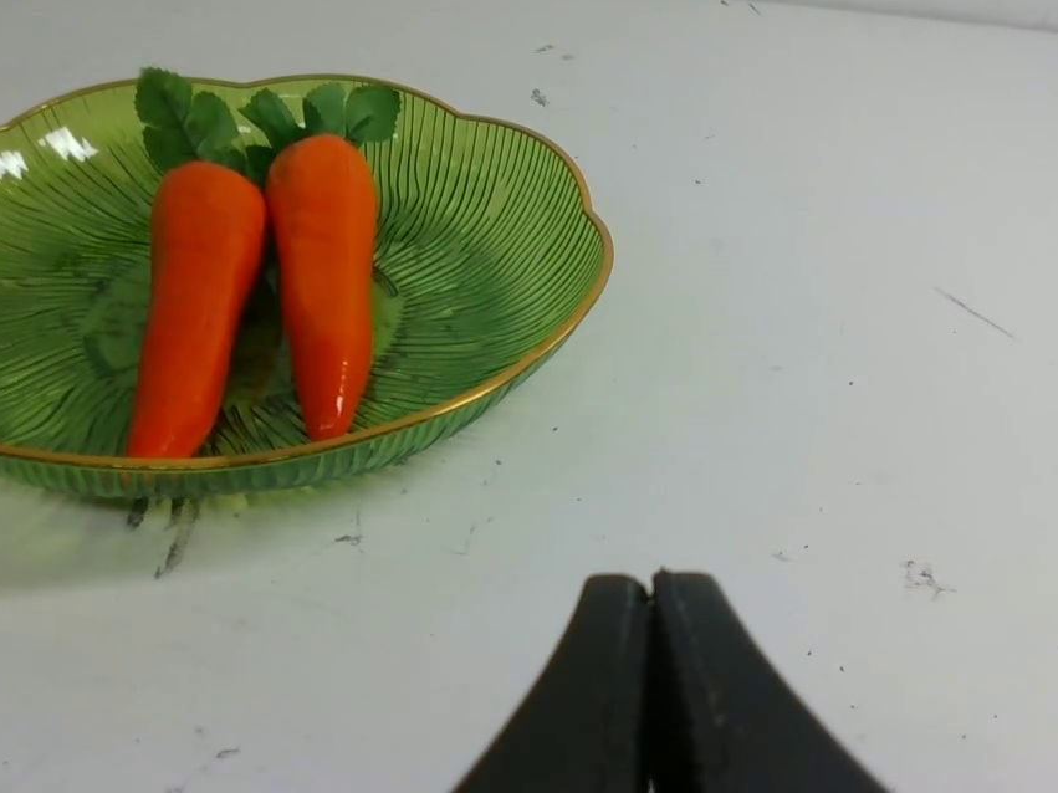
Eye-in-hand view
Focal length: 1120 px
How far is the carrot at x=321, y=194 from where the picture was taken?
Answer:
38.5 centimeters
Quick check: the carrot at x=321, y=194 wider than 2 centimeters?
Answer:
yes
